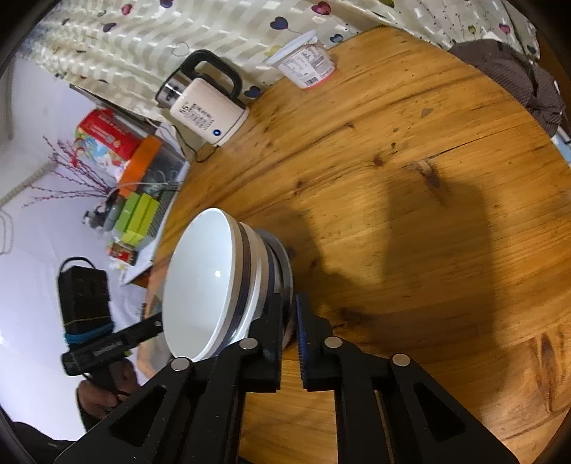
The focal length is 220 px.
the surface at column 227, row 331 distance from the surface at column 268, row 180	217 millimetres
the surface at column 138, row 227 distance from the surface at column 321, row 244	707 millimetres
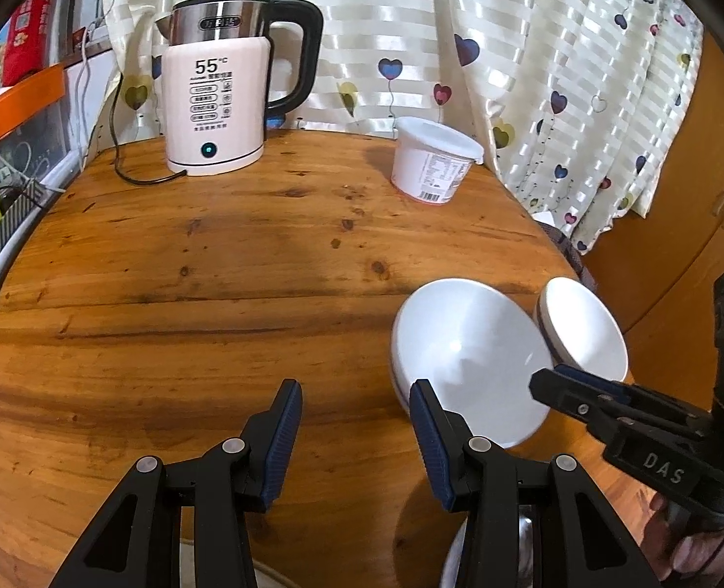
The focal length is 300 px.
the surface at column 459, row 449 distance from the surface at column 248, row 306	189 millimetres
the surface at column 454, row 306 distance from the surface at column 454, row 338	20 millimetres
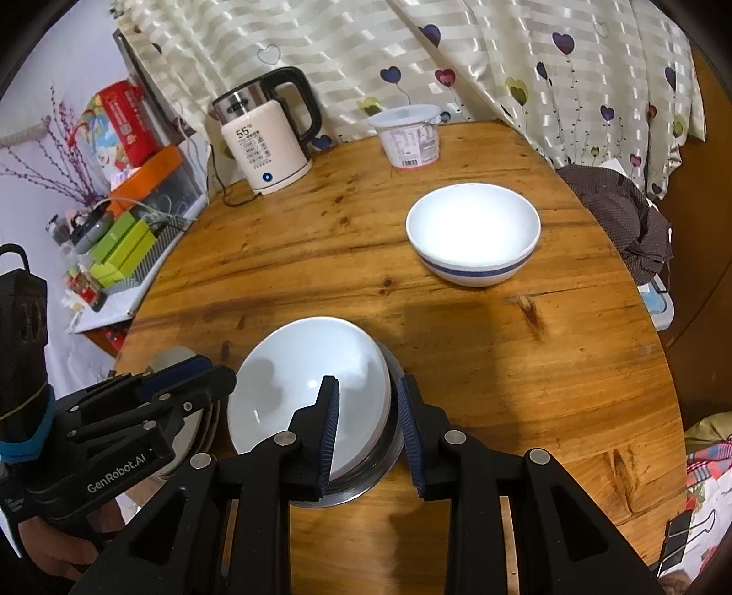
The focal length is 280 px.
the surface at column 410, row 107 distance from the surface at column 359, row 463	502 millimetres
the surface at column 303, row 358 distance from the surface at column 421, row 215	156 millimetres
